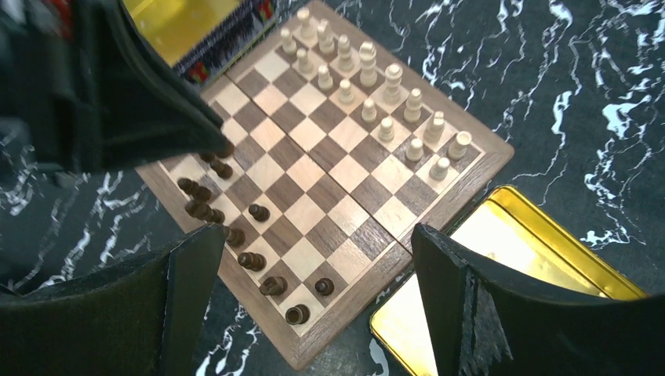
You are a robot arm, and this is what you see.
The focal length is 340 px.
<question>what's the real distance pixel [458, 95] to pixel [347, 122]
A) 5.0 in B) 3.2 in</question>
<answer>A</answer>
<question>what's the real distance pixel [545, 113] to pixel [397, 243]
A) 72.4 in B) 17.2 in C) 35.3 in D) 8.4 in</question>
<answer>D</answer>
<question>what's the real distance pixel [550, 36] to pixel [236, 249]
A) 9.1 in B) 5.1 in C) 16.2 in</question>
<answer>C</answer>
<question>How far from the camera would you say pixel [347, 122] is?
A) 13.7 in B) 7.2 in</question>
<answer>A</answer>
